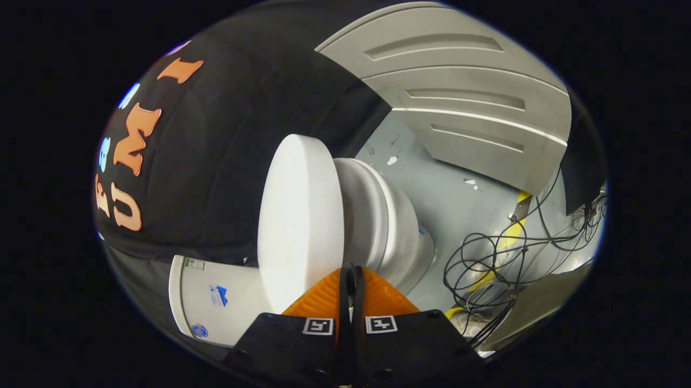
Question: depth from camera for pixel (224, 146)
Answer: 65 centimeters

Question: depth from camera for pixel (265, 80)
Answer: 56 centimeters

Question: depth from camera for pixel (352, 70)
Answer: 26 centimeters

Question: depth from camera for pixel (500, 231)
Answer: 40 centimeters

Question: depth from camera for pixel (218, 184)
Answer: 73 centimeters

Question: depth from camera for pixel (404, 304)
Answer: 8 centimeters

